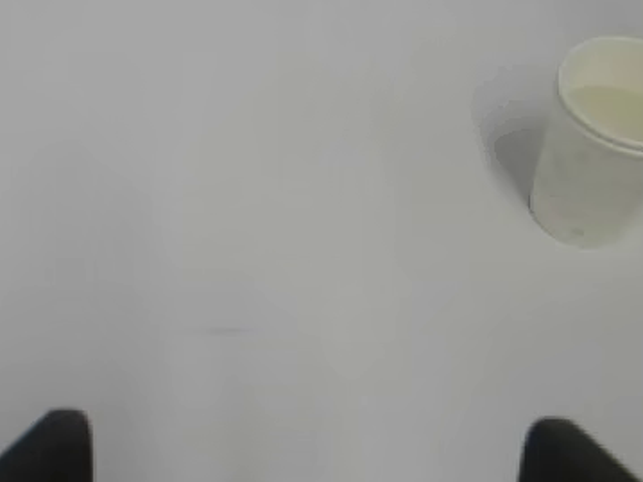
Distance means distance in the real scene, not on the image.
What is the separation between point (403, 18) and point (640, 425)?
0.977 feet

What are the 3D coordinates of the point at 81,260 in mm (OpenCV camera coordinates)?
(-116, 9, 422)

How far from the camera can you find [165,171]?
18.27 inches

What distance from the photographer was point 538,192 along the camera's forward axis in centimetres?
45.1

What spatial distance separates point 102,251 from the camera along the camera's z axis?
1.402ft

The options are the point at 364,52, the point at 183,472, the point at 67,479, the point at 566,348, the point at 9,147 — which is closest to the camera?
the point at 67,479

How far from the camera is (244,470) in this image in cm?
35.9

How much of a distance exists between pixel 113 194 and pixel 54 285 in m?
0.063

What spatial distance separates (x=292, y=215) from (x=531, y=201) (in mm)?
124

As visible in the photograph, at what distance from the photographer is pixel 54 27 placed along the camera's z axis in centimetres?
53.7

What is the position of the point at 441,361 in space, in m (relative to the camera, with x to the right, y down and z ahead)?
(0.054, 0.054, 0.400)

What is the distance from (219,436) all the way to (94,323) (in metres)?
0.081

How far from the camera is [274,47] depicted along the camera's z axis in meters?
0.539

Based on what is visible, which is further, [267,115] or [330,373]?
[267,115]

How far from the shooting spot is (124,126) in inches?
19.10

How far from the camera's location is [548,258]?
0.442 meters

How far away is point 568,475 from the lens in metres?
0.102

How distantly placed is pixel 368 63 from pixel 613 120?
0.579ft

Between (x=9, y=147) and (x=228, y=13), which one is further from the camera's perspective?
(x=228, y=13)

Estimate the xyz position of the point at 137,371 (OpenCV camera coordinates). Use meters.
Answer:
(-0.081, 0.057, 0.385)

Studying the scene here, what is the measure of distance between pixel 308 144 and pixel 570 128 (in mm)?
147

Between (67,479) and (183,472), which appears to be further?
(183,472)

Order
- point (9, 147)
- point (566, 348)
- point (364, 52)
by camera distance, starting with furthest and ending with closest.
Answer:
point (364, 52)
point (9, 147)
point (566, 348)
